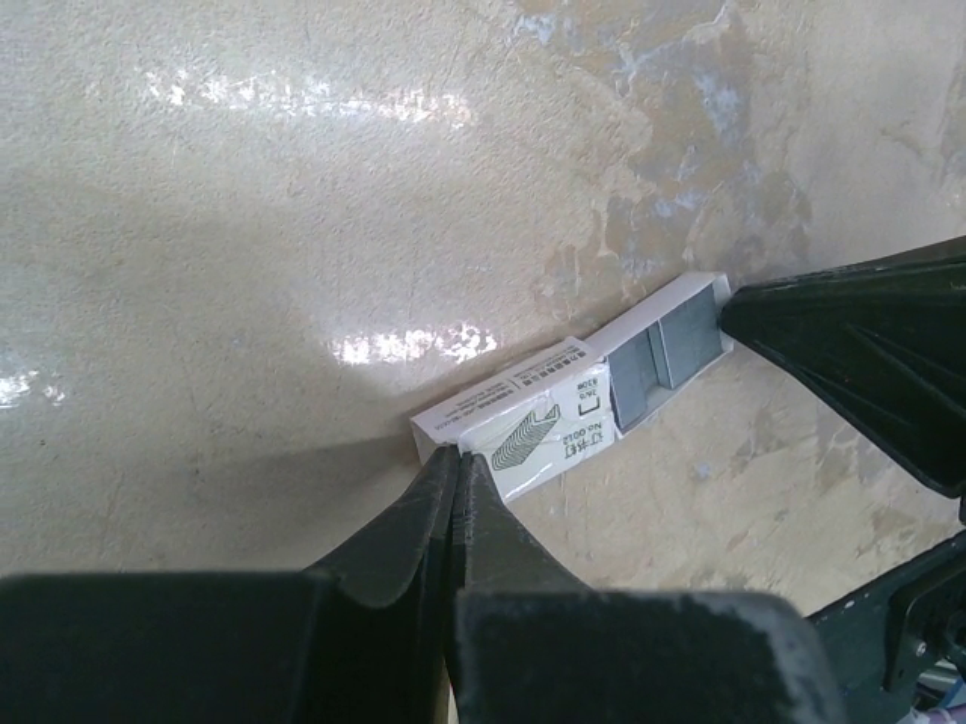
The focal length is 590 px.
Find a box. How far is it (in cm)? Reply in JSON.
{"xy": [565, 403], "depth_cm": 15.7}
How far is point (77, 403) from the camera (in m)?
0.118
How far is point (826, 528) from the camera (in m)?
0.289
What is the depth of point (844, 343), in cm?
16.9
